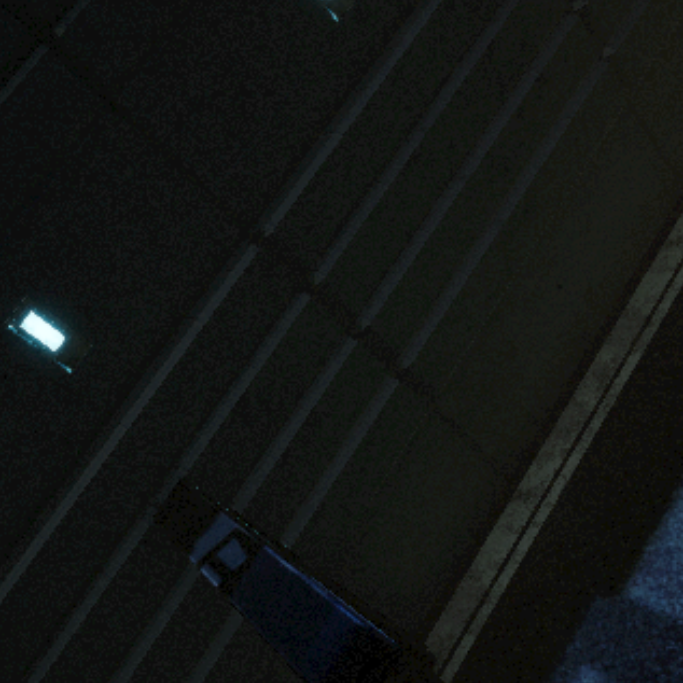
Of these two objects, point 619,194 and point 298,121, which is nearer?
point 298,121

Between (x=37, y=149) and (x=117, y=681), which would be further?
(x=117, y=681)

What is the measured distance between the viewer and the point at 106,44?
7021 mm

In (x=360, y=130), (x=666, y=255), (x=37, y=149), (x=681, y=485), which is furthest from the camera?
(x=666, y=255)

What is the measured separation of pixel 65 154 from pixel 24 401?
2.74 meters

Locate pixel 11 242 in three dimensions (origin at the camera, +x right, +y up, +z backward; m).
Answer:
(-3.52, 1.06, -6.87)

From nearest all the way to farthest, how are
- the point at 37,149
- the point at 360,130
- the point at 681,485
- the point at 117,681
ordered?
the point at 37,149 < the point at 117,681 < the point at 360,130 < the point at 681,485

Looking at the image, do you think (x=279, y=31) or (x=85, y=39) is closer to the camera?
(x=85, y=39)

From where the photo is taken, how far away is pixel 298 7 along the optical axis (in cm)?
848

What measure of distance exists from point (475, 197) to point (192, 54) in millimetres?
4436

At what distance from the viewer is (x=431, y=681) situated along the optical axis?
968 centimetres

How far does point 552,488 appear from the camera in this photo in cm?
1095

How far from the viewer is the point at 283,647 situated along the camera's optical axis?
5.33 meters

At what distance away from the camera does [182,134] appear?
7.81 m

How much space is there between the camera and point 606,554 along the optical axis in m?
9.79

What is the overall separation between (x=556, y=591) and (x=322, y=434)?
3859 millimetres

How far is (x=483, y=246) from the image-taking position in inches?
408

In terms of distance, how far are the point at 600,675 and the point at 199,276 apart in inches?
267

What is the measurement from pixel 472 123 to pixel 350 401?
4223 mm

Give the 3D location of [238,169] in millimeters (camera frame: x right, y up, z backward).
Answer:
(-1291, 2095, -8257)

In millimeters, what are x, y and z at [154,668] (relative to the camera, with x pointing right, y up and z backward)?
(-2298, -3968, -8114)

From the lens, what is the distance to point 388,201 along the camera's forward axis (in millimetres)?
9298

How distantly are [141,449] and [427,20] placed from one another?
664 cm
